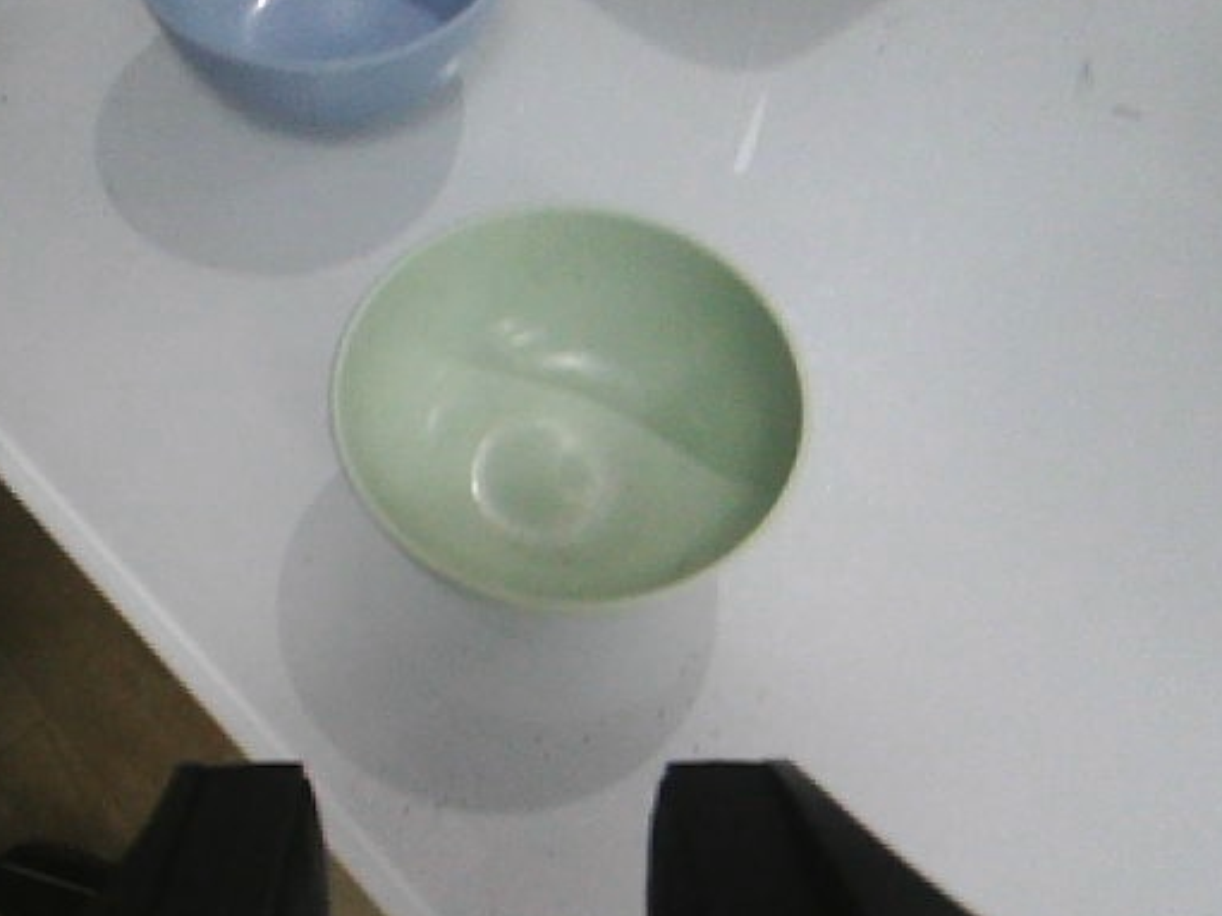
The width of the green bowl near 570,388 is 12.8 cm.
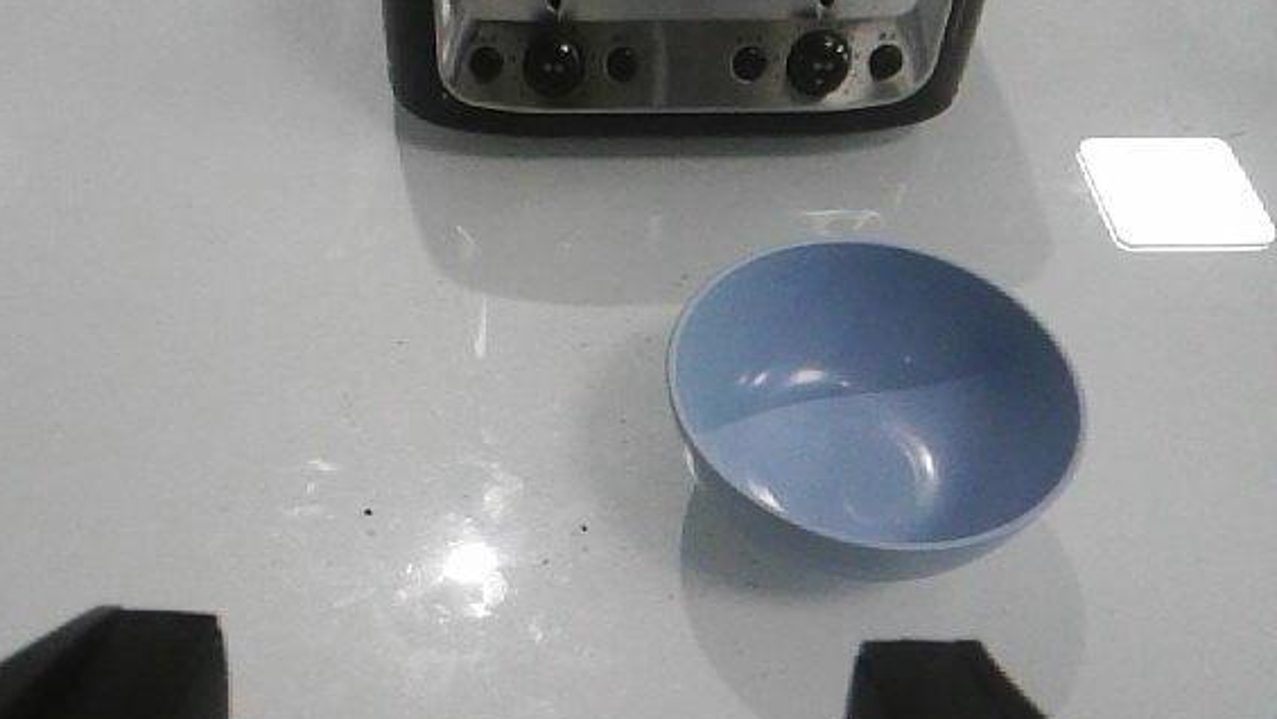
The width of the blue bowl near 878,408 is 13.2 cm.
